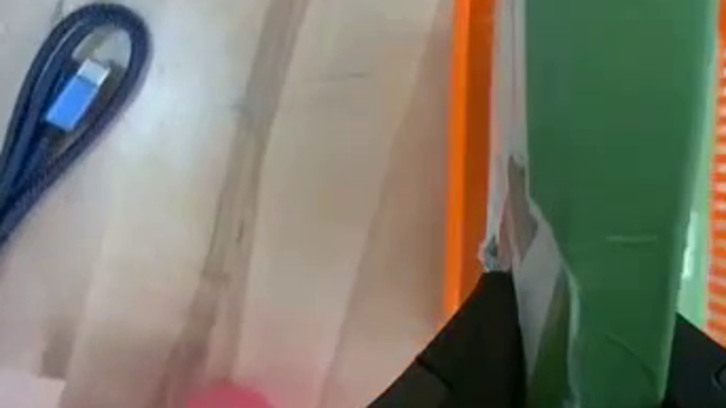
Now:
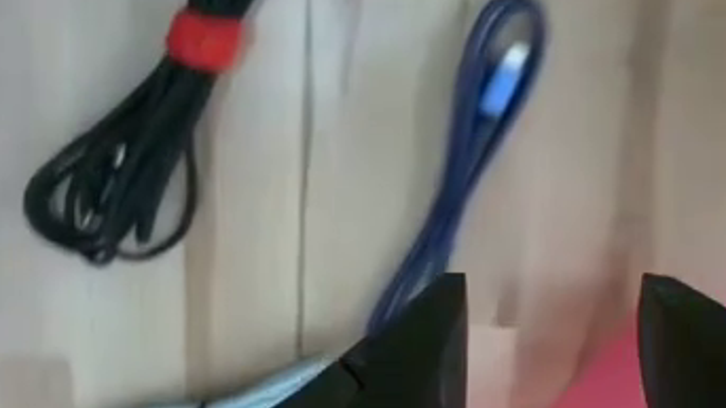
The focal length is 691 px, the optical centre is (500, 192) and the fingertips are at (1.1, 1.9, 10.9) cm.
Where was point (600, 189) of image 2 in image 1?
[193, 233]
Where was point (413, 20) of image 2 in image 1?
out of view
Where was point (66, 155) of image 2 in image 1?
out of view
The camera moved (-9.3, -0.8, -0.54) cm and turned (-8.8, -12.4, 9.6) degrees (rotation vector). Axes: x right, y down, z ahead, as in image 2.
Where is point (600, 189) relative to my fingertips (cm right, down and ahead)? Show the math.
Match in image 1: (193, 233)
Lens distortion: small
With the camera's turn undone = (193, 233) rotated by (8.8, 12.4, -9.6) degrees = (360, 163)
Shift in x = 360 - 600 = -240 px
Pixels from centre = 360 - 500 = -140 px
Depth = (focal length * move right - pixels from centre * move ahead) / shift = (691 * (-9.3) - (-140) * (-0.54)) / (-240) = (-6426.3 - 75.6) / (-240) = -6501.9 / (-240) = 27.1 cm
Right of the camera = (x - centre x) * depth / focal length = (600 - 500) * 27.1 / 691 = 3.9 cm
Down from the camera = (y - centre y) * depth / focal length = (189 - 192) * 27.1 / 691 = -0.1 cm
Offset = (right, down, depth) - fingertips = (3.9, -0.1, 27.1) - (1.1, 1.9, 10.9) = (2.8, -2.0, 16.2) cm
Between the fingers? no
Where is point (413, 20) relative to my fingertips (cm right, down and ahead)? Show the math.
Match in image 1: out of view, so can't triangulate
Depth by eye ≈ 24.6 cm
Right of the camera = (x - centre x) * depth / focal length = (413 - 500) * 24.6 / 691 = -3.1 cm
Down from the camera = (y - centre y) * depth / focal length = (20 - 192) * 24.6 / 691 = -6.1 cm
Offset = (right, down, depth) - fingertips = (-3.1, -6.1, 24.6) - (1.1, 1.9, 10.9) = (-4.2, -8.0, 13.7) cm
Between the fingers? no
